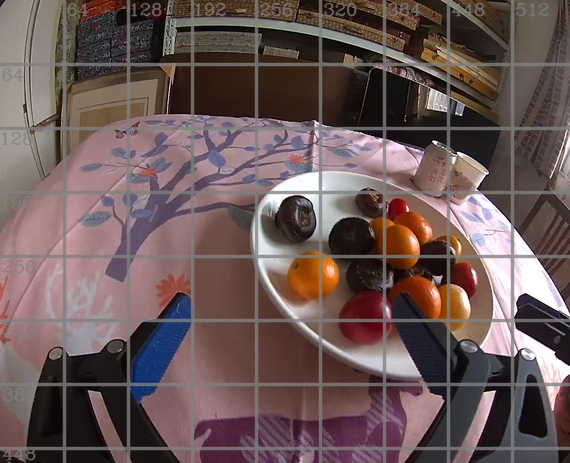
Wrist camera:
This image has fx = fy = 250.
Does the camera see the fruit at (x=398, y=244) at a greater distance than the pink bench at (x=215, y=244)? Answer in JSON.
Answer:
{"result": false}
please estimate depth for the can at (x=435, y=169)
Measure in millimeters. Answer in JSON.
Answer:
{"result_mm": 351}
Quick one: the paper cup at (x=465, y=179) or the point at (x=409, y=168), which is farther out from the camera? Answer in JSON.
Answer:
{"result": "point at (x=409, y=168)"}
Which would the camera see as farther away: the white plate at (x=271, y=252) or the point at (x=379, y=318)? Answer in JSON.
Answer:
{"result": "white plate at (x=271, y=252)"}
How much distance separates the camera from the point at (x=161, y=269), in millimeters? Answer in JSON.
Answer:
{"result_mm": 189}
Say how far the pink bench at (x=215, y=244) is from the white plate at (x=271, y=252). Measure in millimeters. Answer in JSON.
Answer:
{"result_mm": 55}
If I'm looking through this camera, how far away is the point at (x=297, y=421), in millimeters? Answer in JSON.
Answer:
{"result_mm": 120}
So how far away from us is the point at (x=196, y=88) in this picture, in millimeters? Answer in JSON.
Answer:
{"result_mm": 895}
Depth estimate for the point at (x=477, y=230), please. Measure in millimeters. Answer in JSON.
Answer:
{"result_mm": 315}
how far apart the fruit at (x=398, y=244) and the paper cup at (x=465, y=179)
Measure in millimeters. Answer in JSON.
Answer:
{"result_mm": 298}
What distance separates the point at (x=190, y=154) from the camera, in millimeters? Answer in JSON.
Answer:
{"result_mm": 339}
